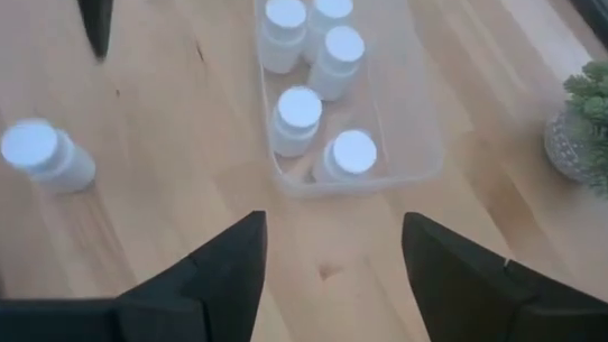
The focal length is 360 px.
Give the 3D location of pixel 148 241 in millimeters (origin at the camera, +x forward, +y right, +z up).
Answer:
(310, -134, -61)

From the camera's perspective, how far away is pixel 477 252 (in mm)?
78

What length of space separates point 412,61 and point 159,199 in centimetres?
30.7

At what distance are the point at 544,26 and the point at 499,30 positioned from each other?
0.069 meters

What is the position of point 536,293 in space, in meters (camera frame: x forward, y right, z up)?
(0.061, 0.039, -0.021)

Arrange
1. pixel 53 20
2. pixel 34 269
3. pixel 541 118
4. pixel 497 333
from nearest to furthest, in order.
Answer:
pixel 497 333, pixel 34 269, pixel 53 20, pixel 541 118

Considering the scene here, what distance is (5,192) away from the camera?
11.93 inches

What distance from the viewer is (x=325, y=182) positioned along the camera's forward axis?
0.326 m

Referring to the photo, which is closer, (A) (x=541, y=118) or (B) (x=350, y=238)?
(B) (x=350, y=238)

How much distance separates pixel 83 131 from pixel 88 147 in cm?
1.6

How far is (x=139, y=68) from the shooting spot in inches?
13.96

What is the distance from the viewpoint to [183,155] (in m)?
0.337

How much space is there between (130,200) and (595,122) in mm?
422

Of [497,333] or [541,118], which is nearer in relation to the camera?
[497,333]

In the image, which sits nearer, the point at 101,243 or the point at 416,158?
the point at 101,243

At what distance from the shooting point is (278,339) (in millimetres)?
306

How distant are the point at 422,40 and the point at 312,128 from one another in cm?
21.3

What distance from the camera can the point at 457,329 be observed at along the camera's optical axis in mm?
77

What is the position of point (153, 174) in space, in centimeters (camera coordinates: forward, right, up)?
(32.7, -13.7, -0.3)

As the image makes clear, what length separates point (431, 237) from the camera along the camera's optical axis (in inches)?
3.43

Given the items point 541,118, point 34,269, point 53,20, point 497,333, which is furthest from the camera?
point 541,118

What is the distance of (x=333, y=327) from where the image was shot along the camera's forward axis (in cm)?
31.7

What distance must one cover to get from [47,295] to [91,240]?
0.052 metres
